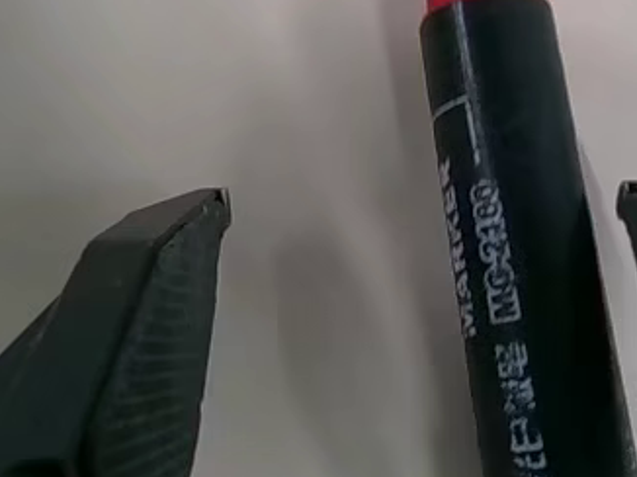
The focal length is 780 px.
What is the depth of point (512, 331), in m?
0.092
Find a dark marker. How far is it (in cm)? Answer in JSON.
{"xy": [530, 321], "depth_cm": 9.2}
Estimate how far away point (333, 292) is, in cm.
10.7
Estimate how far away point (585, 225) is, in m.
0.097
